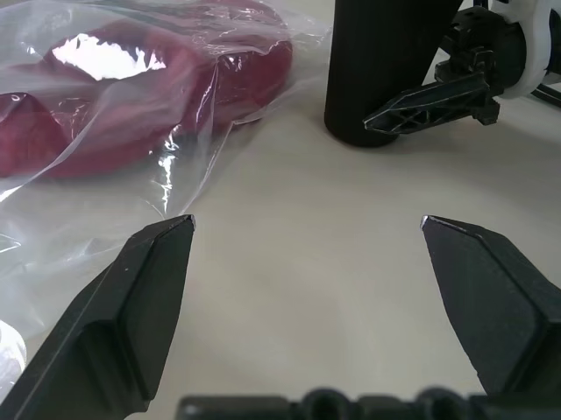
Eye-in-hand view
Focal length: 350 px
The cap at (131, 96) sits 18.9 cm from the camera.
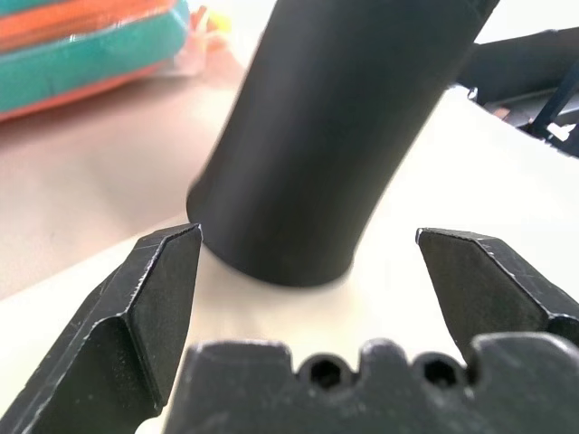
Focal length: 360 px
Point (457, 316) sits 8.7 cm from the camera.
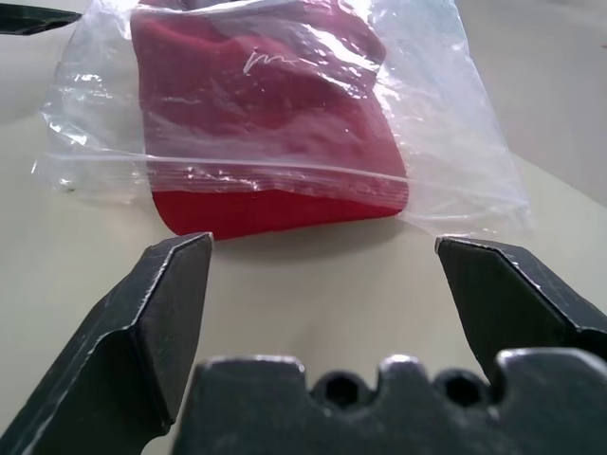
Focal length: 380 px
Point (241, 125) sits 17.3 cm from the camera.
